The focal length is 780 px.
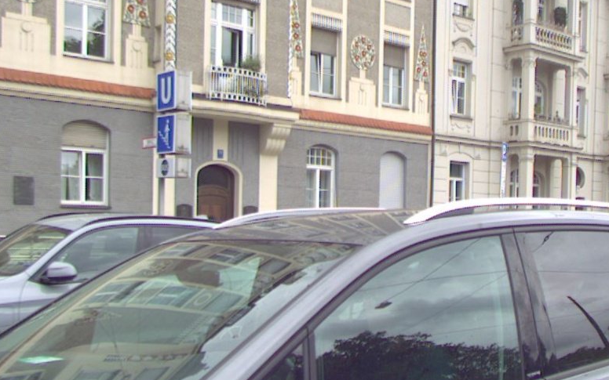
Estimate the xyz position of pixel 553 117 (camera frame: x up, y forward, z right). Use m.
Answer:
(2.81, 31.58, 10.20)

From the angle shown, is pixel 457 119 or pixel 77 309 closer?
pixel 77 309

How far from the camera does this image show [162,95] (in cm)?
1500

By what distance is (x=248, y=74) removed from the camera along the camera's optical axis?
2246cm

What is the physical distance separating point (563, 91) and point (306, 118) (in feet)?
47.7

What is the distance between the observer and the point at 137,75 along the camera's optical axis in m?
21.6

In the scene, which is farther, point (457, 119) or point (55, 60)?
point (457, 119)

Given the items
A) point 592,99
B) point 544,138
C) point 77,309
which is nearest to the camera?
point 77,309

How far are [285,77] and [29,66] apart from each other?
7.37 meters

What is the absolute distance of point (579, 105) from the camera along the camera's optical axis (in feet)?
107

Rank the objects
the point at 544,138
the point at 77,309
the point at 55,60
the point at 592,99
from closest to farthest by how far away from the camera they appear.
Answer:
1. the point at 77,309
2. the point at 55,60
3. the point at 544,138
4. the point at 592,99

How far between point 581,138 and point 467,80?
790cm

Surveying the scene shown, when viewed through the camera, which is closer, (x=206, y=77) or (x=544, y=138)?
(x=206, y=77)

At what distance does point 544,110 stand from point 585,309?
96.2 ft

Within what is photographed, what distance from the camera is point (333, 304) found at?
320cm

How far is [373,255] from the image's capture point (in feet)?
7.04

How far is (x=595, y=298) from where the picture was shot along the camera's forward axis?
342cm

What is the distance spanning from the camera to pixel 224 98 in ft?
72.6

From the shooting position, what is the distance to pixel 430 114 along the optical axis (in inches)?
1133

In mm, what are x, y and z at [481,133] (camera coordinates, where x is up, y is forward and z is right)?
(2120, 30607, 6994)

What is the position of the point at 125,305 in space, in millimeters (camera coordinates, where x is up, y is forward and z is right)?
(-419, 2941, -669)

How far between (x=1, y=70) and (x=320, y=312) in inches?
707

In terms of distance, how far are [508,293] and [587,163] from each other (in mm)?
32997
